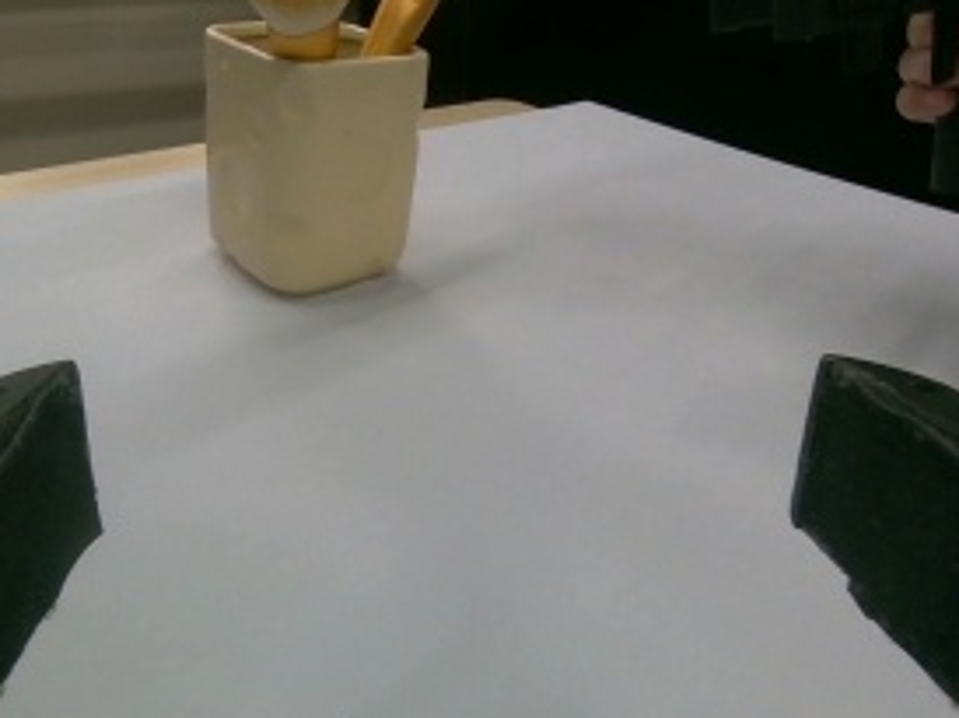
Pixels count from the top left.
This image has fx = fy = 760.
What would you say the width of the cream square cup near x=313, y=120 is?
9.6cm
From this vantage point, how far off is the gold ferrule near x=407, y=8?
32.6cm
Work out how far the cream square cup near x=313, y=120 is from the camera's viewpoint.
31.0cm
